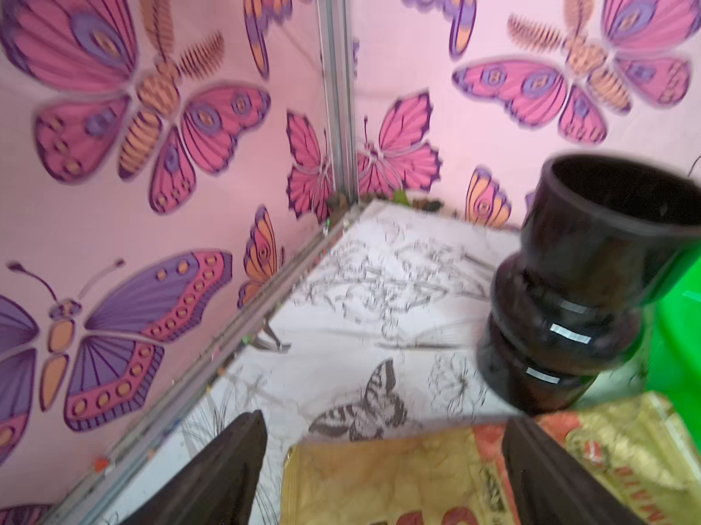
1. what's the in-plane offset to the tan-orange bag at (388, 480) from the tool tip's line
Right by 0.001 m, then down by 0.128 m
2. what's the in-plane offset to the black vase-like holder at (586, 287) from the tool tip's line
Right by 0.111 m, then up by 0.001 m
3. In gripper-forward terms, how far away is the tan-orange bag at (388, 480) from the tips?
~0.056 m
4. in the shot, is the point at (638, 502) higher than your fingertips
No
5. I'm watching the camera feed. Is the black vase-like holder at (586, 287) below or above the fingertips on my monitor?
Above
